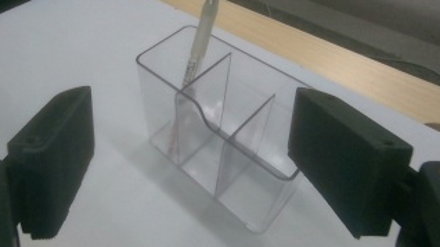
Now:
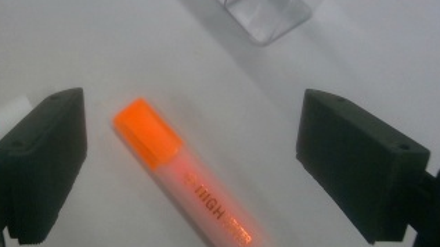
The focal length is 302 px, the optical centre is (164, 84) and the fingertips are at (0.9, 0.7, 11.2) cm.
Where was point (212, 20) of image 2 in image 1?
[207, 214]
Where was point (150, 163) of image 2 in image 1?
out of view
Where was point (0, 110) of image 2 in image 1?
out of view
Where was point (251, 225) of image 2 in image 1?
out of view
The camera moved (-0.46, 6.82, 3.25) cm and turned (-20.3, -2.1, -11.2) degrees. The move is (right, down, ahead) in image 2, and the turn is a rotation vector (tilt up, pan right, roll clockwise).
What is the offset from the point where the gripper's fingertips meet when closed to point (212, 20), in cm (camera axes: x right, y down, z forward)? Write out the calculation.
Same point in image 1: (207, 214)
Lens distortion: small
With the camera's turn undone = (207, 214) rotated by (20.3, 2.1, 11.2) degrees = (200, 107)
Disparity in y = 107 - 20 = 87 px
Pixels from centre = 107 - 84 = 23 px
Depth = (focal length * move down - pixels from centre * move ahead) / disparity = (302 * 6.82 - 23 * 3.25) / 87 = (2059.64 - 74.75) / 87 = 1984.89 / 87 = 22.8 cm
Right of the camera = (x - centre x) * depth / focal length = (212 - 164) * 22.8 / 302 = 3.6 cm
Down from the camera = (y - centre y) * depth / focal length = (20 - 84) * 22.8 / 302 = -4.8 cm
From the fingertips = (right, down, depth) - fingertips = (3.6, -4.8, 22.8) - (0.9, 0.7, 11.2) = (2.7, -5.5, 11.6) cm
Between the fingers? no
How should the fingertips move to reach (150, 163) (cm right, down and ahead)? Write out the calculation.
Same point in image 1: out of view, so can't triangulate
Estimated depth: about 17.3 cm
Right of the camera = (x - centre x) * depth / focal length = (150 - 164) * 17.3 / 302 = -0.8 cm
Down from the camera = (y - centre y) * depth / focal length = (163 - 84) * 17.3 / 302 = 4.5 cm
From the fingertips = (right, down, depth) - fingertips = (-0.8, 4.5, 17.3) - (0.9, 0.7, 11.2) = (-1.7, 3.8, 6.1) cm
Between the fingers? no
